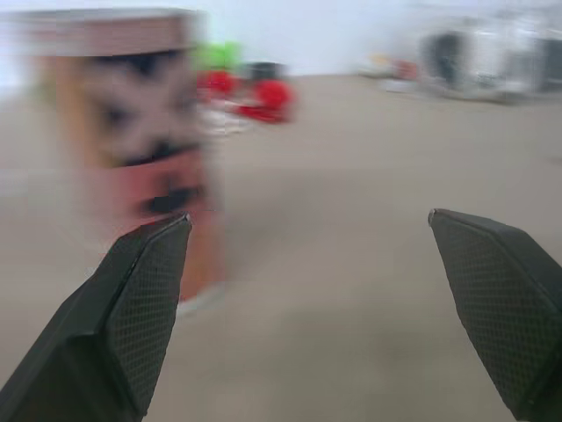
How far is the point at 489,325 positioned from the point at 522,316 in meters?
0.011

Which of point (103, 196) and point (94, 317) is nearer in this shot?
point (94, 317)

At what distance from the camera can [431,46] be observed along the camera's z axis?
0.569 m

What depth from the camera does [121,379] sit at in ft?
0.200

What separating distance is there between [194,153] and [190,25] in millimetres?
51

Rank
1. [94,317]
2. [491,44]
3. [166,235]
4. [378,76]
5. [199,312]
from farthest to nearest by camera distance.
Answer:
1. [378,76]
2. [491,44]
3. [199,312]
4. [166,235]
5. [94,317]

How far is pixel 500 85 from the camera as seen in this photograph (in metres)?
0.537

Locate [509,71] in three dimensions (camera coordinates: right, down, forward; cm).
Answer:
(35.4, -21.5, 52.9)

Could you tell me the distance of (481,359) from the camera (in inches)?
3.02

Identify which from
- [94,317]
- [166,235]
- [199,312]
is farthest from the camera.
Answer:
[199,312]

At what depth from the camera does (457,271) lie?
8.8cm

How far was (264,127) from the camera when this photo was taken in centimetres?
46.9

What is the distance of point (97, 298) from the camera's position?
61mm

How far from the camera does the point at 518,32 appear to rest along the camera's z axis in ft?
1.682

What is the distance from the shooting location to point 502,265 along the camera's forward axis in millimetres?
69

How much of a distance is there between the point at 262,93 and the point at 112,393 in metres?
0.465

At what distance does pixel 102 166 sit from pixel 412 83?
0.591m

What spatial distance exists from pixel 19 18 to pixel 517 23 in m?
0.630

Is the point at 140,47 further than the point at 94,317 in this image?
Yes

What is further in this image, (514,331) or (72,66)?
(72,66)

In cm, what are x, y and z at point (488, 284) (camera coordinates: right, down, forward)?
(4.5, 1.6, 7.4)

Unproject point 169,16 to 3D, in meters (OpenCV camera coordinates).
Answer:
(-0.041, -0.072, 0.128)

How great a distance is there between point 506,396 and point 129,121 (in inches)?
5.54
